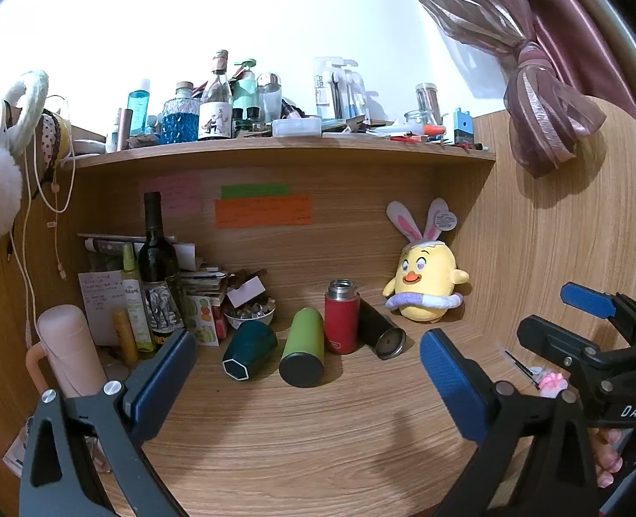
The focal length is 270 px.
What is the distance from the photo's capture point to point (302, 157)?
42.8 centimetres

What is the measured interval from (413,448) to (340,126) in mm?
440

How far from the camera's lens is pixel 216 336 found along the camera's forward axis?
474mm

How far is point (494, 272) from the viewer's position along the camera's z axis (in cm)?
44.8

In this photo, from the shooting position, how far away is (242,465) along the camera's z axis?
0.725ft

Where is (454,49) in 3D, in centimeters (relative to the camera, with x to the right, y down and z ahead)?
(36.4, -54.0, 46.7)

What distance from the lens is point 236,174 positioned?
0.528m

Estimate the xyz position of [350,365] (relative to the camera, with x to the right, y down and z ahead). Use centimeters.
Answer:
(5.5, 18.1, 42.6)

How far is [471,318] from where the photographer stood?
52.0 centimetres

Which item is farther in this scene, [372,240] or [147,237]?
[372,240]

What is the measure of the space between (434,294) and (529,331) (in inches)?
16.39

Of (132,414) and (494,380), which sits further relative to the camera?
(494,380)

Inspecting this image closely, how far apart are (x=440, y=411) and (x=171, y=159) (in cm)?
53.2

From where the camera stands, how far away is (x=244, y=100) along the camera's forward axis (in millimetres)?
423

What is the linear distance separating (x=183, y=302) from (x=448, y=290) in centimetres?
51.0

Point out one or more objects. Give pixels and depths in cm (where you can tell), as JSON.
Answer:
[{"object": "green cup", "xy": [303, 347], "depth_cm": 37.5}, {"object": "black cup", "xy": [381, 335], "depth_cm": 42.2}, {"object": "wooden desk", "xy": [309, 444], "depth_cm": 26.1}, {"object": "pink cup", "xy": [71, 350]}, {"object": "curtain", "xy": [544, 117]}, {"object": "shelf", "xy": [282, 147], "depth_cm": 33.8}]

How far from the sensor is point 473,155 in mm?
395

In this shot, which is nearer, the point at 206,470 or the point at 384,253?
the point at 206,470
